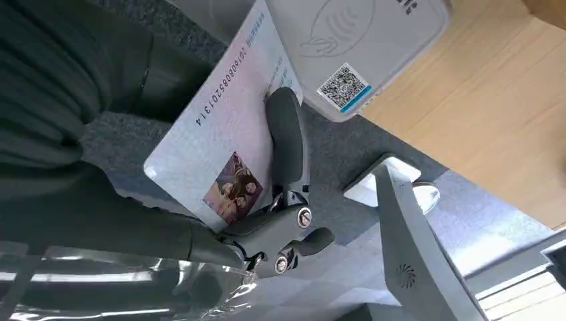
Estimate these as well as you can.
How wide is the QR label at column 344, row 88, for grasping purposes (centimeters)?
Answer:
2.2 centimeters
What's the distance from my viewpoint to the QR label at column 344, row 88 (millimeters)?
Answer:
164 millimeters
